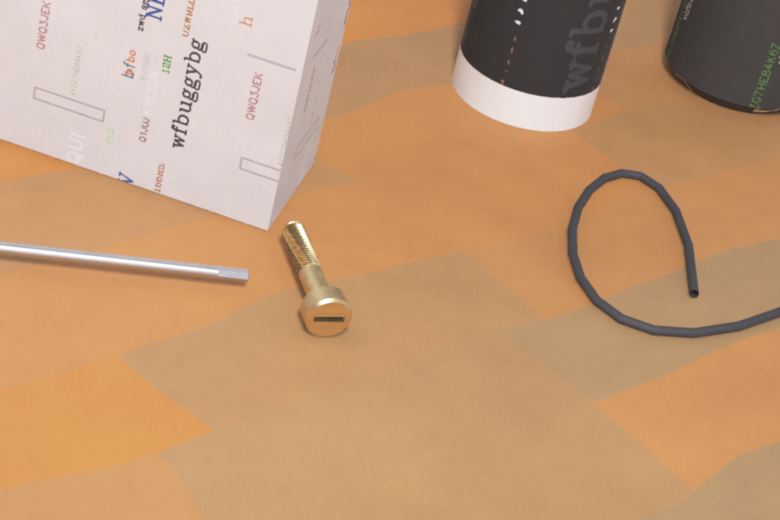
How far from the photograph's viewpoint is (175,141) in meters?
0.672

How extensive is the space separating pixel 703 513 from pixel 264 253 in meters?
0.169

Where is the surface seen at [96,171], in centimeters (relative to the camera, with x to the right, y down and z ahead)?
(-10.0, -3.0, 68.6)

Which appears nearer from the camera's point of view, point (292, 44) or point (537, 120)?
point (292, 44)

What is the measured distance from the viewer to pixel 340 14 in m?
0.675

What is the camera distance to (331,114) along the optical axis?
75.6 cm

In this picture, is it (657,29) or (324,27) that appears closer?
(324,27)

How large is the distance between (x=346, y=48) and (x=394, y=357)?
0.203 m

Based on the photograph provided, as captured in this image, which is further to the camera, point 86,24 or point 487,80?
point 487,80

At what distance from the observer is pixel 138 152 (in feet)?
2.223

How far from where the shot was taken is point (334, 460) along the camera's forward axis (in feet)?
1.926

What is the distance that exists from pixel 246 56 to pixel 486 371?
0.127m

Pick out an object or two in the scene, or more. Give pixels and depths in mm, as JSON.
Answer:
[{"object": "bolt", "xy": [320, 297], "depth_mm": 629}]

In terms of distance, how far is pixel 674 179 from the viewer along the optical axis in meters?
0.772

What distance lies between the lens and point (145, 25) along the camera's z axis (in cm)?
65.3

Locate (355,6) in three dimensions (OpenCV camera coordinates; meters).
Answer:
(-0.014, -0.105, 0.835)

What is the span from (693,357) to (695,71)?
0.189m

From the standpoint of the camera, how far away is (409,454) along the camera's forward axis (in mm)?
597
